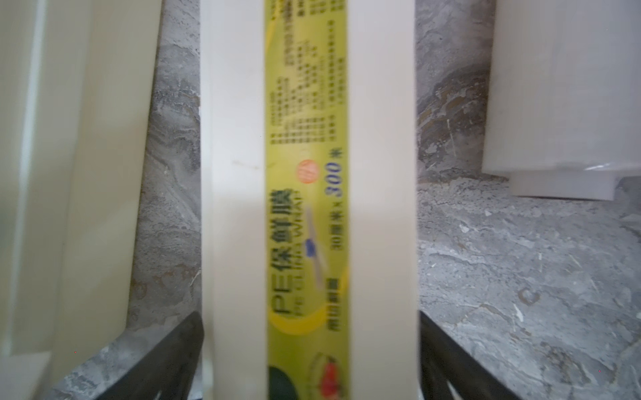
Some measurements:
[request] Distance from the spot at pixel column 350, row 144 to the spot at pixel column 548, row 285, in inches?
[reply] The actual distance between the spot at pixel column 548, row 285 and the spot at pixel column 350, row 144 is close to 7.8 in.
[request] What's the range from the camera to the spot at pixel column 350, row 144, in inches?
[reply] Relative to the camera, the spot at pixel column 350, row 144 sits at a depth of 2.8 in.
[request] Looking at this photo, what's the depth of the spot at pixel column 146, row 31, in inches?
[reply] From the viewpoint of this photo, the spot at pixel column 146, row 31 is 6.6 in away.
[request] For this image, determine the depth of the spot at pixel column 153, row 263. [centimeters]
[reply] The spot at pixel column 153, row 263 lies at roughly 18.7 cm from the camera.
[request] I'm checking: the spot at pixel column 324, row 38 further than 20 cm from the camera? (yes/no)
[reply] no
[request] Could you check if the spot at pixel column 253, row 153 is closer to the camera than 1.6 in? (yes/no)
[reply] no
